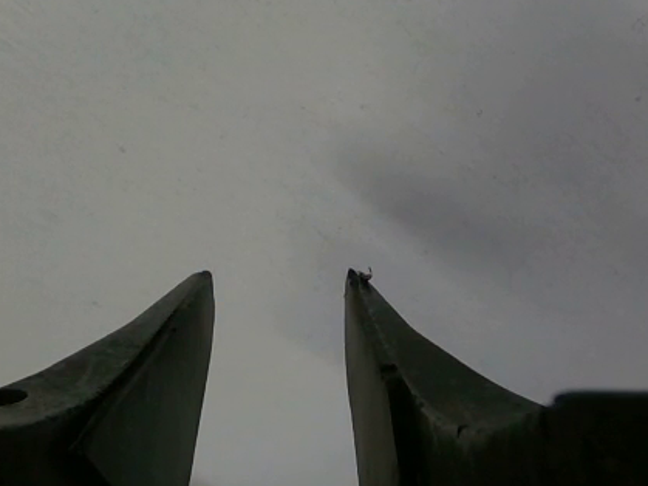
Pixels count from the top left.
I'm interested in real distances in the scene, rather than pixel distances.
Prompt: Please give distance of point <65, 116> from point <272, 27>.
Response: It's about 7.7 centimetres.

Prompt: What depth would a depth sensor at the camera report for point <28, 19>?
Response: Looks like 17.9 centimetres.

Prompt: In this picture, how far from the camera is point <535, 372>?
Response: Somewhere near 25.8 centimetres.

